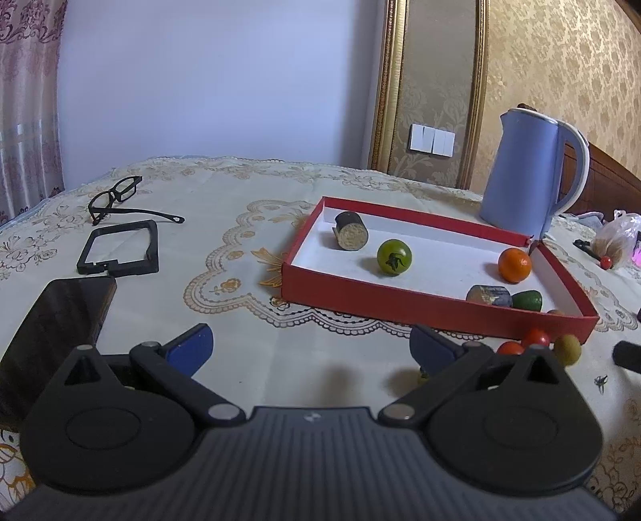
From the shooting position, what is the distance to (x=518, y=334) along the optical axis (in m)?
0.202

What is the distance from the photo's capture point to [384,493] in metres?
0.038

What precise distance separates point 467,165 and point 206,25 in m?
1.044

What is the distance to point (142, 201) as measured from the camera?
41.6 cm

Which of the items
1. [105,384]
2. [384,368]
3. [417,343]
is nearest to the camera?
[105,384]

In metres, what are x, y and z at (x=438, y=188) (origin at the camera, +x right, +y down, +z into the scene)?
(0.303, -0.156, 0.664)

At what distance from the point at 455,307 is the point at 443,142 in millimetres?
896

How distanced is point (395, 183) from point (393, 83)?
1.365 feet

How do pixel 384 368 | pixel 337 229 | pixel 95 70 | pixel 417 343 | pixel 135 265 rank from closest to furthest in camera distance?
pixel 417 343
pixel 384 368
pixel 135 265
pixel 337 229
pixel 95 70

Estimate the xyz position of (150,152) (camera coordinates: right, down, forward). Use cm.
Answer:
(-57.7, -36.2, 90.9)

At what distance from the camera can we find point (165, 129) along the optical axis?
0.883 metres

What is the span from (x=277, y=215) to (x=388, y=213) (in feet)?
0.483

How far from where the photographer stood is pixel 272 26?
2.527 feet

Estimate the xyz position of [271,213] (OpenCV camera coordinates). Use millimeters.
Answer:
(-57, -56, 406)

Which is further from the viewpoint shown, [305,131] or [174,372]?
[305,131]

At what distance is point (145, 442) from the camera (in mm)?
45

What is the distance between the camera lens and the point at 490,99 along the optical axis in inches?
35.12

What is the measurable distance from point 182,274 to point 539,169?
0.555 m

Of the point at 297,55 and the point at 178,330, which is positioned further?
the point at 297,55

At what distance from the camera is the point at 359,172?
68.4 centimetres

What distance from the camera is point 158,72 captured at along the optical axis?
30.89 inches

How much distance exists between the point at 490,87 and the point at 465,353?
3.978 feet

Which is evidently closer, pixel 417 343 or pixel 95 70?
pixel 417 343
